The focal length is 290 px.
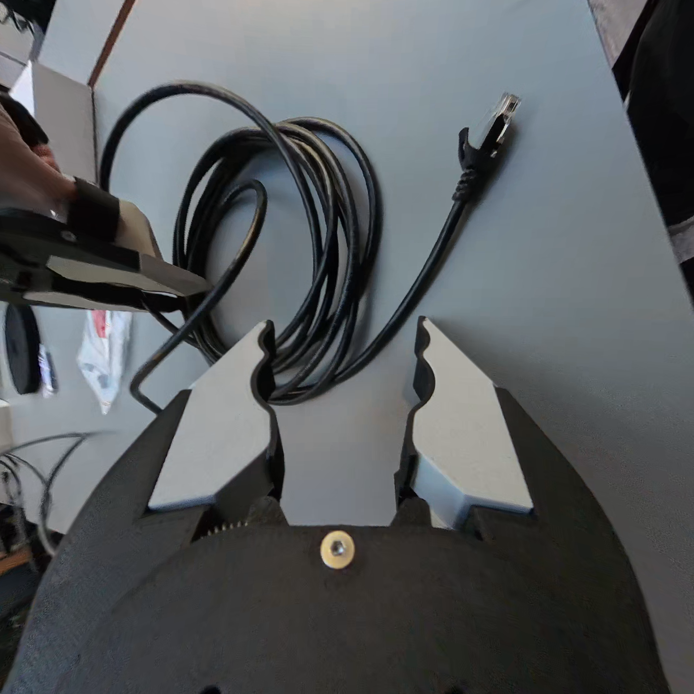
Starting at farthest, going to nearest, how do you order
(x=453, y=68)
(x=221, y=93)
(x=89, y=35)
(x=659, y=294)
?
(x=89, y=35) > (x=221, y=93) > (x=453, y=68) > (x=659, y=294)

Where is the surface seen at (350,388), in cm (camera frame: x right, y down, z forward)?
(0.2, 2.6, 18.1)

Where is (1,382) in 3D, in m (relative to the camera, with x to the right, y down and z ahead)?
(-0.997, 0.102, 0.840)

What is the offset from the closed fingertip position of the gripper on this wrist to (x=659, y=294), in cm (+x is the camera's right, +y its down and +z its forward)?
(11.3, -0.5, -4.8)

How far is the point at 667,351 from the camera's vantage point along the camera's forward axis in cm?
10.5

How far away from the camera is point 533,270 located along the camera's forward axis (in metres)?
0.125

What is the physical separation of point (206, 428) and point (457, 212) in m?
0.134

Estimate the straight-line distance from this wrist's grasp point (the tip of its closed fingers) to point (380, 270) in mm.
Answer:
37

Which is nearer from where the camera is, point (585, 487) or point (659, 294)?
point (585, 487)

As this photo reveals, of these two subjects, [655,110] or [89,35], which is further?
[89,35]

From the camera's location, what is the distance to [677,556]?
0.348 ft

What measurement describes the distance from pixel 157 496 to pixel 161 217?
12.29 inches

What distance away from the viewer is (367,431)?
176 mm

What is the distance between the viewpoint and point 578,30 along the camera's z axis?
113 millimetres

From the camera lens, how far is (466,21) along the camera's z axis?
0.133 meters

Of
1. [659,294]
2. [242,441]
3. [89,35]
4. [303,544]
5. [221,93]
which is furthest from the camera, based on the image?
[89,35]

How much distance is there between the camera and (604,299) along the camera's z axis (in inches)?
4.46

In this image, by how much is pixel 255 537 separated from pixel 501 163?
0.163 m

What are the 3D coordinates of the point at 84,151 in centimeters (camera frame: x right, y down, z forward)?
(-31.6, -23.6, 35.1)

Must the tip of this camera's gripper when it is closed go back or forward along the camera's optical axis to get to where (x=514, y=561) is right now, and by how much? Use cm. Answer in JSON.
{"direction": "back", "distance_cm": 10.1}

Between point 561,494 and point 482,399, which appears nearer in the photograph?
point 561,494

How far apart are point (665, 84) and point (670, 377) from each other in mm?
121

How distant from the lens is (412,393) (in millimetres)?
159

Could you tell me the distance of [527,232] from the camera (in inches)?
4.95

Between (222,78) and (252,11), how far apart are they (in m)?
0.046

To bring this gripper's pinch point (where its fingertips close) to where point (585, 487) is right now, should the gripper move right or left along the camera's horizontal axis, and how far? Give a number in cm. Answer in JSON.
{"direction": "right", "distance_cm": 5.2}

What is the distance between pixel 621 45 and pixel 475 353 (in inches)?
38.72
